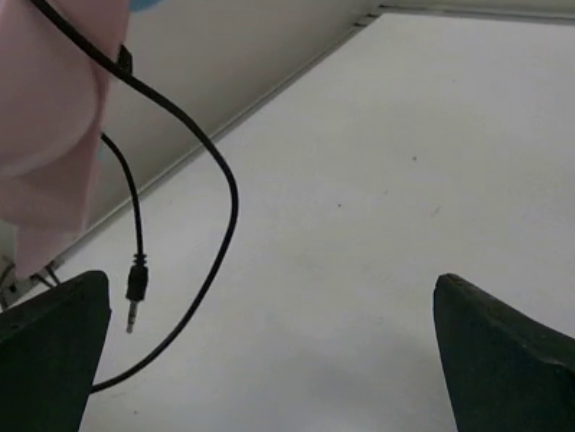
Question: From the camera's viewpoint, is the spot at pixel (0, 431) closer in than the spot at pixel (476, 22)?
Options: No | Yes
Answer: Yes

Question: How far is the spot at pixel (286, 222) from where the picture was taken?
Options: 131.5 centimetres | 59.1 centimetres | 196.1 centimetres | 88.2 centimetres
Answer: 59.1 centimetres

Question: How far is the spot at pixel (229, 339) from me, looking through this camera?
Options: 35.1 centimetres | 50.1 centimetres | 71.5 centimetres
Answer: 50.1 centimetres

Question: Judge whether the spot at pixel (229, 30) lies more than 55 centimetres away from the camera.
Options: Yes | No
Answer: Yes

